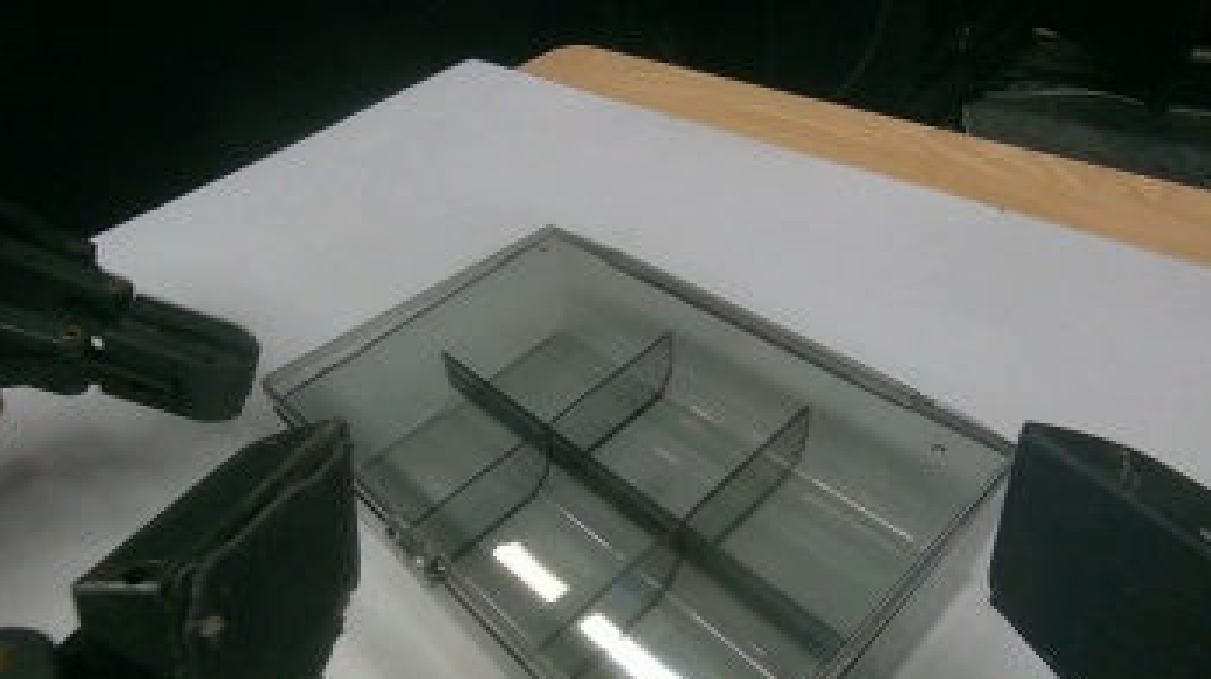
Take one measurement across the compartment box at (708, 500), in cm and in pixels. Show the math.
Physical size ~ 18.5 cm
Opposite edges: (477, 266), (875, 669)
Size in pixels = sqrt((875 - 477)**2 + (669 - 266)**2) = 566 px
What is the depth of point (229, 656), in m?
0.064
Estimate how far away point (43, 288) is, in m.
0.233
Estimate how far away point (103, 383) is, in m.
0.230
